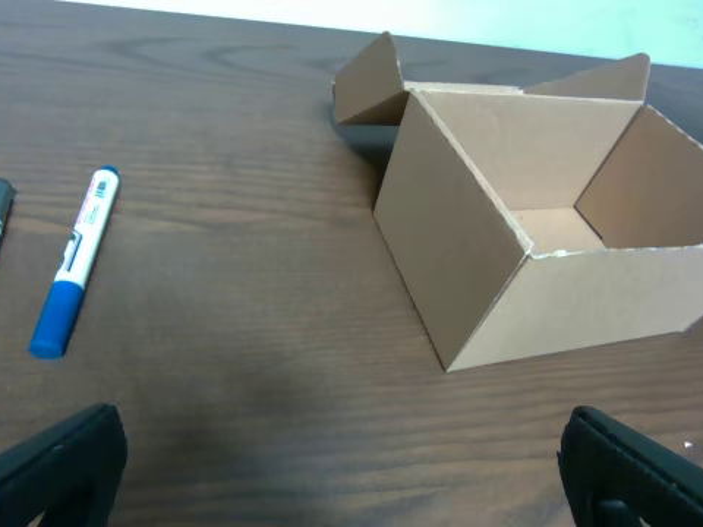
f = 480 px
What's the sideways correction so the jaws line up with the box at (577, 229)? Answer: To be in line with the box at (577, 229), the fingertips should slide 196 millimeters right.
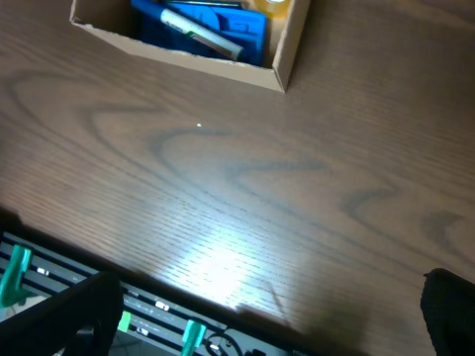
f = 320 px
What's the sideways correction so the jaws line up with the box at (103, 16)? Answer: To be in line with the box at (103, 16), the fingertips should slide 164 millimeters left.
